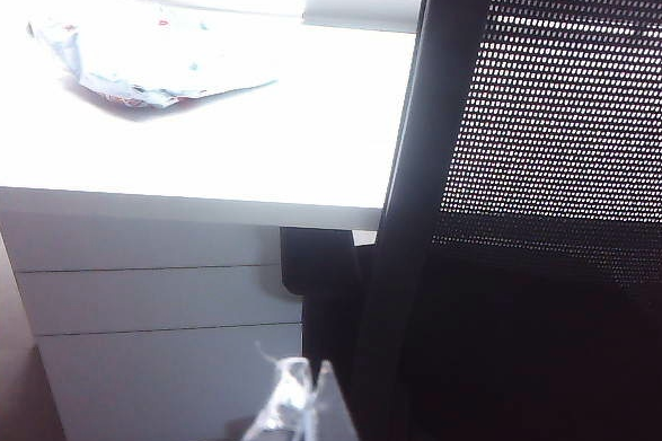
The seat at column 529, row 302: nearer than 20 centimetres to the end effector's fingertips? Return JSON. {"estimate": false}
